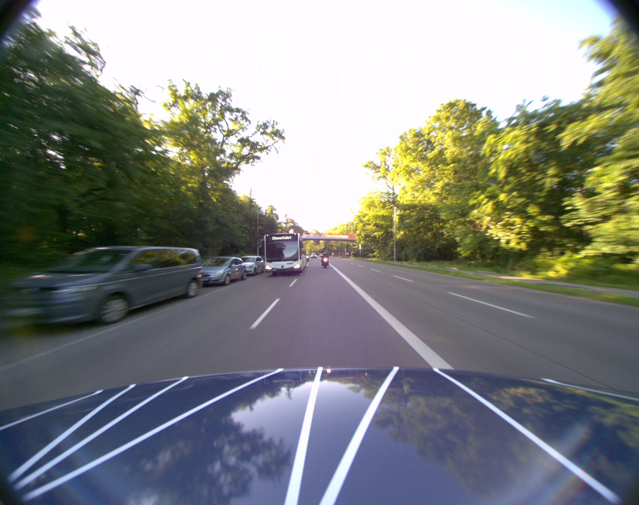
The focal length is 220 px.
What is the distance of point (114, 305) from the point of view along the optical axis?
531cm

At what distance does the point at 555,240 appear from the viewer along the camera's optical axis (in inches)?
554

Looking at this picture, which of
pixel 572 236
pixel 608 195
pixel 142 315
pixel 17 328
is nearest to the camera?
pixel 17 328

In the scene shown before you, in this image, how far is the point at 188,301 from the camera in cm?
820

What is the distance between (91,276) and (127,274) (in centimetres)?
66

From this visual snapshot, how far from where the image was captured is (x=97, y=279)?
5234 millimetres

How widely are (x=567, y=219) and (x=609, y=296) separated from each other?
9.34 metres

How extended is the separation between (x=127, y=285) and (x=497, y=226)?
19157 millimetres

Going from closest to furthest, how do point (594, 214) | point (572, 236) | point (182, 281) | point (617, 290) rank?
point (182, 281) < point (617, 290) < point (594, 214) < point (572, 236)

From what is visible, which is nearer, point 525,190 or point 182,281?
point 182,281

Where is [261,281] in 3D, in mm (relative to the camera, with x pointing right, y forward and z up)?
(-3707, 14058, -1637)

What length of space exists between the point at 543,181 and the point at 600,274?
21.5 ft

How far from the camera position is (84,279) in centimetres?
514

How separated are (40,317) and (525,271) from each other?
20334mm

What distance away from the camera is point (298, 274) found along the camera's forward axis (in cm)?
1788

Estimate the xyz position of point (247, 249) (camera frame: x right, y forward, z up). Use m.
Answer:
(-10.48, 31.91, 0.76)

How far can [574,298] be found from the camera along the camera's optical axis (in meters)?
6.83

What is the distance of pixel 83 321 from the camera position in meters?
4.68

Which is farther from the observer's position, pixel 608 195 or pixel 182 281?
pixel 608 195

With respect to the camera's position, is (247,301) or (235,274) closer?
(247,301)

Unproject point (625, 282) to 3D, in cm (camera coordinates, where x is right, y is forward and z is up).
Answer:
(1276, 940, -116)

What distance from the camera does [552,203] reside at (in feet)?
47.1

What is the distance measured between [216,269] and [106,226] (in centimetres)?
855
